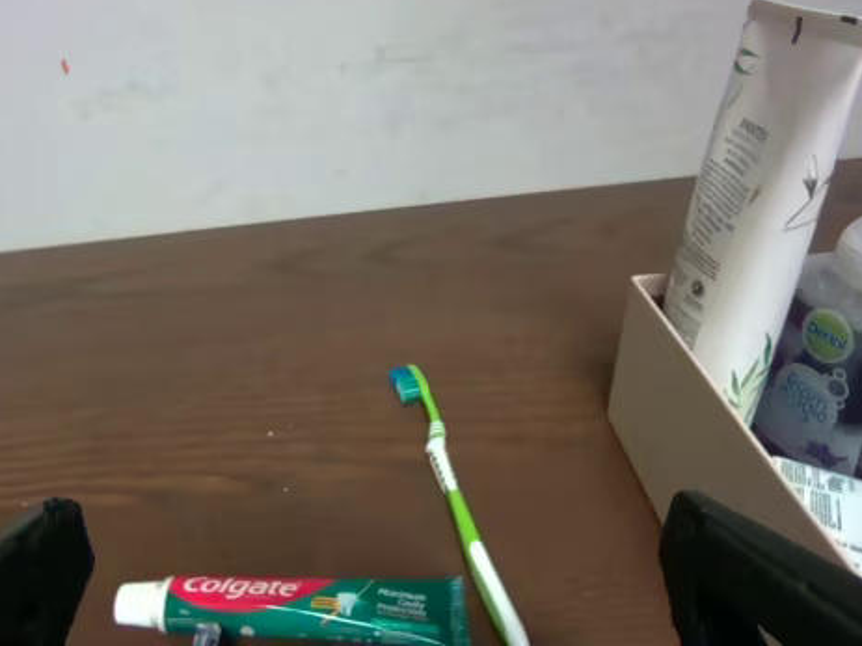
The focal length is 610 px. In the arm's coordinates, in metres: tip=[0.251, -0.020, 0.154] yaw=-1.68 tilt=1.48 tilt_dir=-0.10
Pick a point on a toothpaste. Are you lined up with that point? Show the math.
Toothpaste: pixel (341, 609)
Spot straight below the gripper: below the picture
Error right in the picture ≈ -0.016 m
Error up in the picture ≈ 0.081 m
Picture right, in the arm's axes = (cos(yaw), sin(yaw)) = (cos(-1.68), sin(-1.68)) = (-0.109, -0.994)
Picture up, in the arm's axes = (-sin(yaw), cos(yaw)) = (0.994, -0.109)
Move = error right × picture right + error up × picture up = -0.016 × (-0.109, -0.994) + 0.081 × (0.994, -0.109) = (0.082, 0.007) m
Target = tip + move = (0.251, -0.020) + (0.082, 0.007) = (0.333, -0.013) m
Length of the move = √(0.082² + 0.007²) = 0.082 m
Lined up (within 0.02 m)? 0.082 ≥ 0.02, so no
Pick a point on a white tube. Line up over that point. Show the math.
White tube: pixel (762, 181)
Spot straight below the gripper: below the picture
Error right in the picture ≈ 0.147 m
Error up in the picture ≈ 0.147 m
Picture right, in the arm's axes = (cos(yaw), sin(yaw)) = (cos(-1.68), sin(-1.68)) = (-0.109, -0.994)
Picture up, in the arm's axes = (-sin(yaw), cos(yaw)) = (0.994, -0.109)
Move = error right × picture right + error up × picture up = 0.147 × (-0.109, -0.994) + 0.147 × (0.994, -0.109) = (0.130, -0.162) m
Target = tip + move = (0.251, -0.020) + (0.130, -0.162) = (0.381, -0.182) m
Length of the move = √(0.130² + (-0.162)²) = 0.208 m
Already lined up (within 0.02 m)? 0.208 ≥ 0.02, so no
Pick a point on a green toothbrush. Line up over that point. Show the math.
Green toothbrush: pixel (406, 376)
Spot straight below the gripper: below the picture
Error right in the picture ≈ 0.020 m
Error up in the picture ≈ 0.240 m
Picture right, in the arm's axes = (cos(yaw), sin(yaw)) = (cos(-1.68), sin(-1.68)) = (-0.109, -0.994)
Picture up, in the arm's axes = (-sin(yaw), cos(yaw)) = (0.994, -0.109)
Move = error right × picture right + error up × picture up = 0.020 × (-0.109, -0.994) + 0.240 × (0.994, -0.109) = (0.236, -0.046) m
Target = tip + move = (0.251, -0.020) + (0.236, -0.046) = (0.487, -0.066) m
Length of the move = √(0.236² + (-0.046)²) = 0.240 m
Already lined up (within 0.02 m)? 0.240 ≥ 0.02, so no
